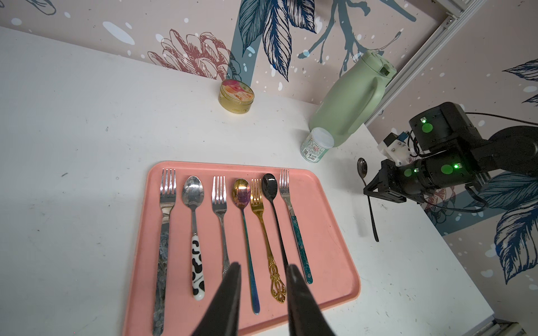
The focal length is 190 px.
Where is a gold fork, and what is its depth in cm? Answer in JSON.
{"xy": [256, 202], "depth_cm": 38.7}
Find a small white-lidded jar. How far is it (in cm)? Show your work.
Position in the image: (318, 142)
Edge pixels: (303, 157), (328, 132)
Size in the image = sqrt((328 - 303)^2 + (157 - 132)^2) = 35 px
Actual size ≈ 9.4 cm
Distance = focal length * actual size / size in the image = 190 * 9.4 / 35 = 51.0 cm
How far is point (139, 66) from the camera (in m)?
0.499
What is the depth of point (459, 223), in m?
0.587
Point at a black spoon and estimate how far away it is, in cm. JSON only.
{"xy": [269, 184], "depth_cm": 40.4}
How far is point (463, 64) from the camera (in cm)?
59.8
